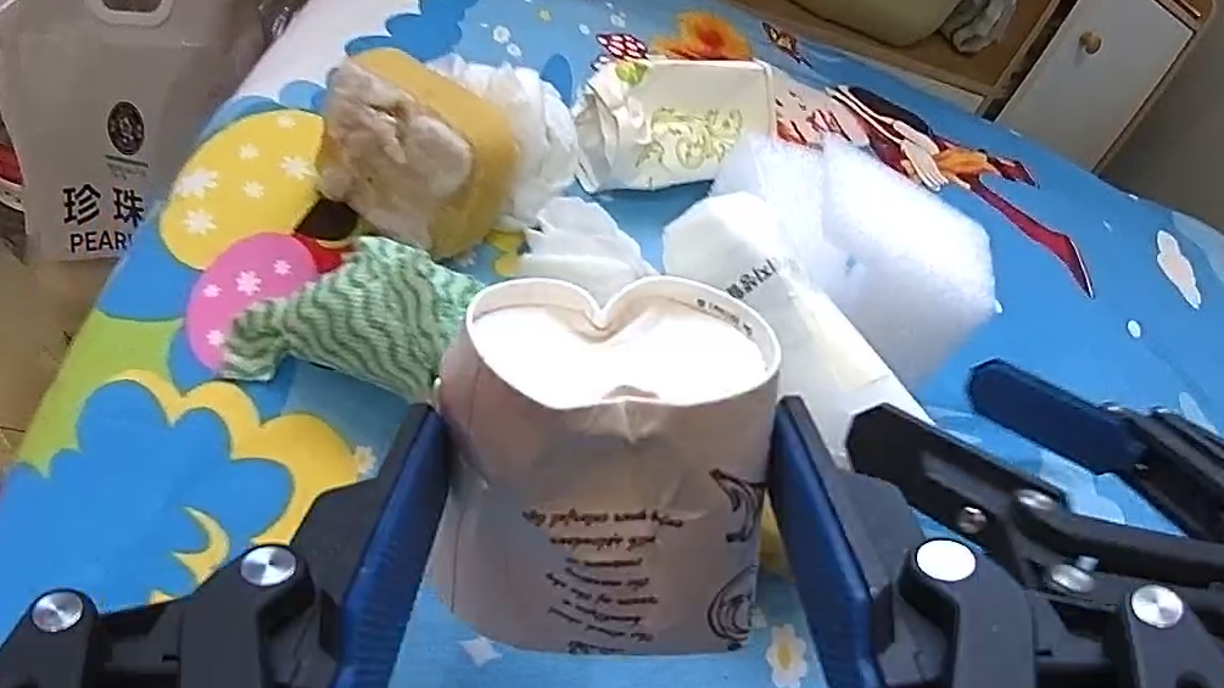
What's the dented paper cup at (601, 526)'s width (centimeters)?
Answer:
About 4.8 cm.
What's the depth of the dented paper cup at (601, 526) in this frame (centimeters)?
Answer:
About 10.7 cm.
